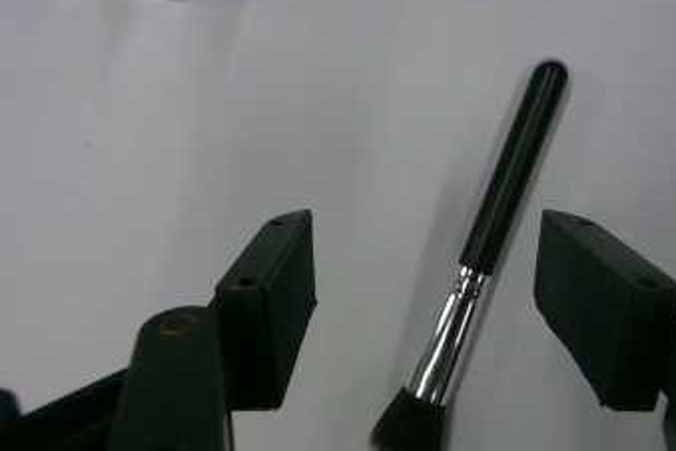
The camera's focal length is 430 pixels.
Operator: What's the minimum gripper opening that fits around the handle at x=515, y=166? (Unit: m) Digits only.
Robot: 0.011
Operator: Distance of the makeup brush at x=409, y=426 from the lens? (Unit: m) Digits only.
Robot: 0.149
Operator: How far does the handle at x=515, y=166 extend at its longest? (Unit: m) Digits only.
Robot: 0.074
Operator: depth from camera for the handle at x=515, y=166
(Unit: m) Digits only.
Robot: 0.144
